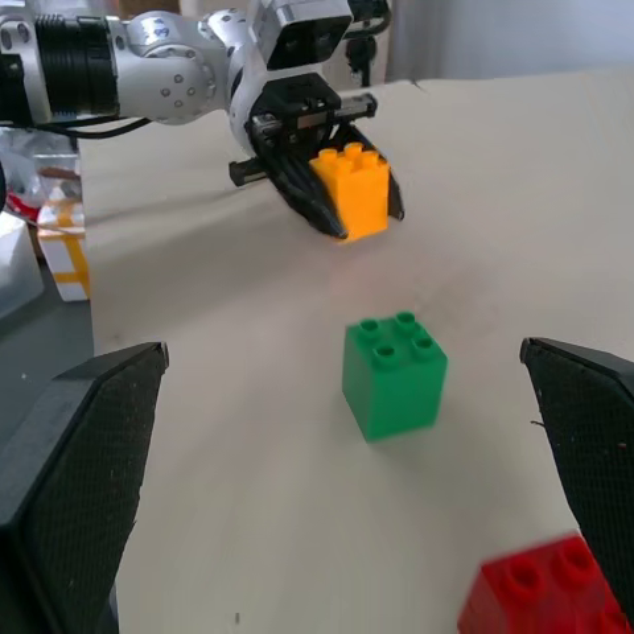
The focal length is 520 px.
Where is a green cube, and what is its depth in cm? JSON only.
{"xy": [395, 374], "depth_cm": 19.0}
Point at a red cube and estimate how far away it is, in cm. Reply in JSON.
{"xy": [542, 596], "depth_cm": 12.5}
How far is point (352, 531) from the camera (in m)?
0.177
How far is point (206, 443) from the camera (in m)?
0.205
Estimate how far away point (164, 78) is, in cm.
31.7
